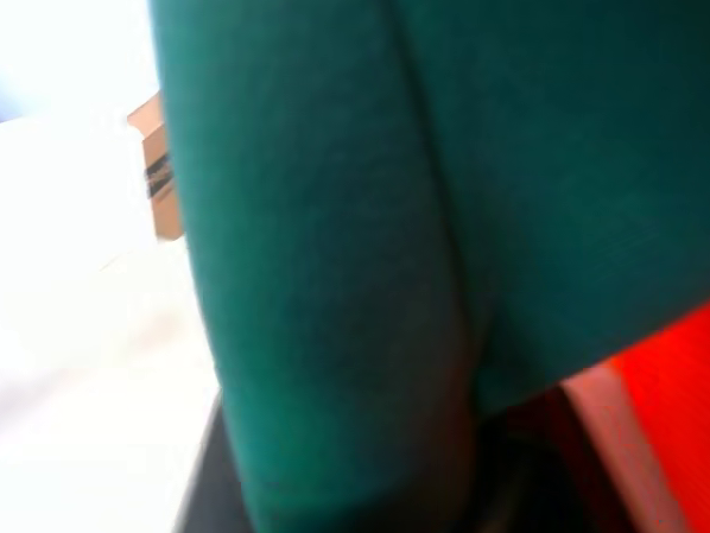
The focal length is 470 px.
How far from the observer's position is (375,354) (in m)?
0.06

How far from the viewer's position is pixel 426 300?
5.7 centimetres

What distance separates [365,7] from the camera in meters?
0.05

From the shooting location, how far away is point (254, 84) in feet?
0.17

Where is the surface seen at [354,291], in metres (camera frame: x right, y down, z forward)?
(0.000, 0.003, 0.056)

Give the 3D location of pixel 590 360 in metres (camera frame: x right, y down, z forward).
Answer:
(0.031, 0.013, 0.062)

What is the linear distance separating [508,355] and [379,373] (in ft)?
0.06

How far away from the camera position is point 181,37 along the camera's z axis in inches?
1.94

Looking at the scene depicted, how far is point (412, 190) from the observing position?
0.06m

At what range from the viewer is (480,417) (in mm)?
64

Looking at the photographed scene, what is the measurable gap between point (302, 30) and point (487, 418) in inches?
2.13

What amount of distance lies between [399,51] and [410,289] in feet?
0.09

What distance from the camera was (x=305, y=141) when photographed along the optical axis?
5.4 cm

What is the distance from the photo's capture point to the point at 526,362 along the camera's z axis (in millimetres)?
62

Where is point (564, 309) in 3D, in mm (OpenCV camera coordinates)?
(26, 5, 59)

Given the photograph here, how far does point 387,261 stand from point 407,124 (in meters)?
0.02
